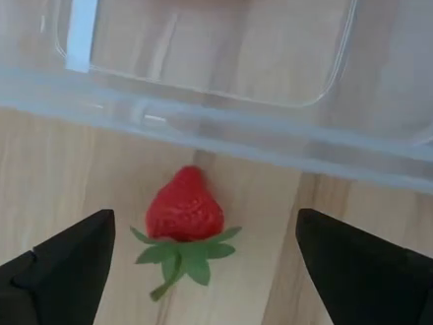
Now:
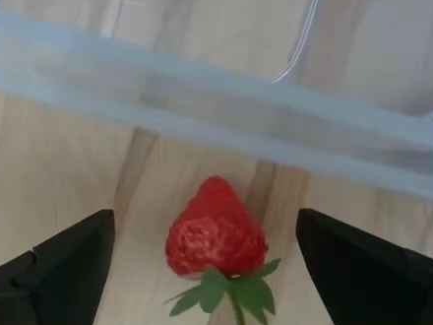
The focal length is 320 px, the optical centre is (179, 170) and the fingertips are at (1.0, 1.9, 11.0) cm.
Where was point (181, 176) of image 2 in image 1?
[237, 186]
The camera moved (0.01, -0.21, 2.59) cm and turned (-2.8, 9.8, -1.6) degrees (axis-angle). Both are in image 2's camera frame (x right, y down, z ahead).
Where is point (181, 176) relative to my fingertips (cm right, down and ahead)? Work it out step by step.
Same point in image 1: (237, 186)
Lens distortion: small
With the camera's turn undone = (237, 186) rotated by (2.8, -9.8, 1.6) degrees = (181, 171)
Parallax in y = 171 - 176 = -5 px, too small to triangulate
Estimated depth: about 11.7 cm
Right of the camera = (x - centre x) * depth / focal length = (181 - 179) * 11.7 / 320 = 0.1 cm
Down from the camera = (y - centre y) * depth / focal length = (176 - 170) * 11.7 / 320 = 0.2 cm
Offset = (right, down, depth) - fingertips = (0.1, 0.2, 11.7) - (1.0, 1.9, 11.0) = (-0.9, -1.7, 0.7) cm
Would the fingertips close on that exact spot? maybe
